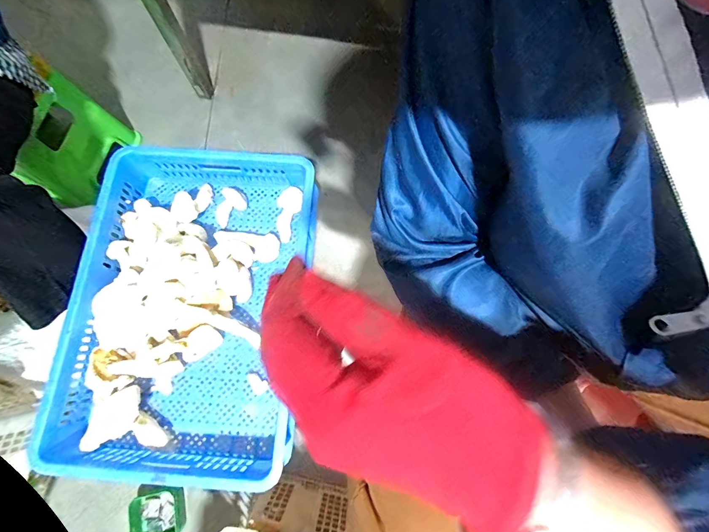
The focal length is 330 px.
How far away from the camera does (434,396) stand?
0.389 feet

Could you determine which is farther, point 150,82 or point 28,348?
point 150,82

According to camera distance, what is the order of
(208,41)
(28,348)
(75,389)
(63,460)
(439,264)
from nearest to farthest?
(439,264)
(63,460)
(75,389)
(28,348)
(208,41)

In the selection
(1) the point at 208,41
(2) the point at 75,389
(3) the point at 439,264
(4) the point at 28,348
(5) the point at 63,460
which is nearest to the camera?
(3) the point at 439,264

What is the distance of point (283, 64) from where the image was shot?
1.14 metres

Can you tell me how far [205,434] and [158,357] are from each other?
172 mm

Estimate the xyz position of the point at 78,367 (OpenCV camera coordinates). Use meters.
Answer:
(-0.504, 0.185, 0.598)

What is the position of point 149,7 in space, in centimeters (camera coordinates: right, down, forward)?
(-45.3, -57.2, 72.9)

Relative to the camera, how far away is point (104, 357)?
0.59 metres

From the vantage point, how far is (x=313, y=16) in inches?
46.55

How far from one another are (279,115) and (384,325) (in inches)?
45.83

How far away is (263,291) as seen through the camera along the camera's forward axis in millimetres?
697

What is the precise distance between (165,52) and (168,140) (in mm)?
272

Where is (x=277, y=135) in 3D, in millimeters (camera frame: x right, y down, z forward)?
(-265, -447, 1128)

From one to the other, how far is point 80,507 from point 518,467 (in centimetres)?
101.7

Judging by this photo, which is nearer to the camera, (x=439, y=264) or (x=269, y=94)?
(x=439, y=264)

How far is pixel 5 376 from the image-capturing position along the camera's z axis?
0.66 metres

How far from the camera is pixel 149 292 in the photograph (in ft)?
2.01

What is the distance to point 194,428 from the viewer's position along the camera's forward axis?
2.027ft

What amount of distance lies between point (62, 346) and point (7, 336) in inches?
11.44

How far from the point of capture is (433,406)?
0.12m

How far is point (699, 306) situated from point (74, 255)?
2.695 ft

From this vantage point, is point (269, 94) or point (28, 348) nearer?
point (28, 348)
